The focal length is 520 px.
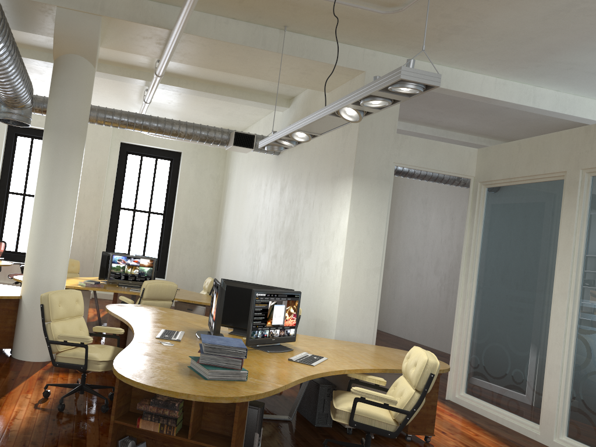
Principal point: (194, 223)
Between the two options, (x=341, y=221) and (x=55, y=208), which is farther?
(x=341, y=221)

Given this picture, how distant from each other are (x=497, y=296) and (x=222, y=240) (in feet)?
23.1

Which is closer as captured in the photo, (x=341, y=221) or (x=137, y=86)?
(x=341, y=221)

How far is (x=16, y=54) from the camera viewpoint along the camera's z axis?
6075 millimetres

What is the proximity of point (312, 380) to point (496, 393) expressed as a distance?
270 centimetres

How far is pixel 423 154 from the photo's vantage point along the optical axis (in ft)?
22.5

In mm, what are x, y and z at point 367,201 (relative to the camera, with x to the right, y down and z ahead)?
(2237, -290, 6689)

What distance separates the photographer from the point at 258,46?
6.42 meters

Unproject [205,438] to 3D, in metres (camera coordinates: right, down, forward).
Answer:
(0.07, 1.40, 3.35)

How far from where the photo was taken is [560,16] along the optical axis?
532 centimetres

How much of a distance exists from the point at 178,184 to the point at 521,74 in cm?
798

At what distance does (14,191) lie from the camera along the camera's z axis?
18.6 meters

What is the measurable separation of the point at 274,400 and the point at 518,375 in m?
2.88

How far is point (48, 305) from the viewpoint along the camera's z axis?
15.5 ft

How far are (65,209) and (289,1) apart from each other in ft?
11.6

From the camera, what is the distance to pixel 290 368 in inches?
161

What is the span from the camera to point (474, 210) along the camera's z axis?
693cm

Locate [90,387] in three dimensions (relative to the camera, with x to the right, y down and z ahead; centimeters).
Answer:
(-99, 157, 492)

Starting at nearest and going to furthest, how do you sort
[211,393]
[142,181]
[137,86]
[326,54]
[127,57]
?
[211,393] → [326,54] → [127,57] → [137,86] → [142,181]

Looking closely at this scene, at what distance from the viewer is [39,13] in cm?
623

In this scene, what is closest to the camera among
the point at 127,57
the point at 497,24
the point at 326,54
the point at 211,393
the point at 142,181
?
the point at 211,393

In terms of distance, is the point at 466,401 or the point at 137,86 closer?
the point at 466,401

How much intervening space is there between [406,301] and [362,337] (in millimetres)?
6941
